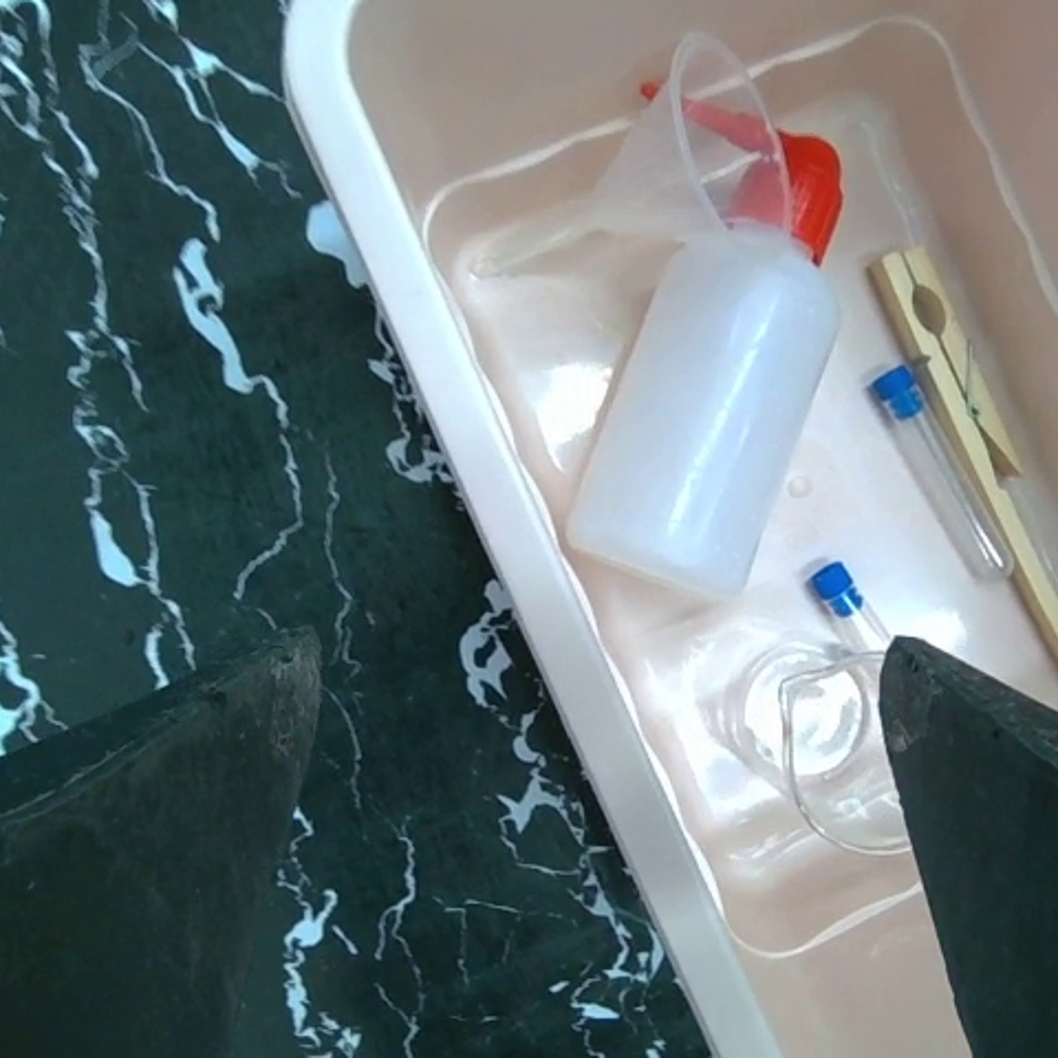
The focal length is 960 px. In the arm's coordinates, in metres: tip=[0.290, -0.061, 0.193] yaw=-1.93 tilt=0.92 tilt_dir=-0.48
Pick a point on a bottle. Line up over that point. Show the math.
Bottle: pixel (721, 373)
Where the gripper would land: (573, 637)
Offset right in the image ≈ 0.054 m
Offset up in the image ≈ 0.070 m
Image right, in the arm's axes = (cos(yaw), sin(yaw)) = (cos(-1.93), sin(-1.93)) = (-0.352, -0.936)
Image up, in the arm's axes = (-sin(yaw), cos(yaw)) = (0.936, -0.352)
Move = offset right × image right + offset up × image up = 0.054 × (-0.352, -0.936) + 0.070 × (0.936, -0.352) = (0.047, -0.075) m
Goal = tip + move = (0.290, -0.061) + (0.047, -0.075) = (0.337, -0.136) m
Length of the move = √(0.047² + (-0.075)²) = 0.089 m
Lined up before the move (within 0.02 m)? 0.089 ≥ 0.02, so no
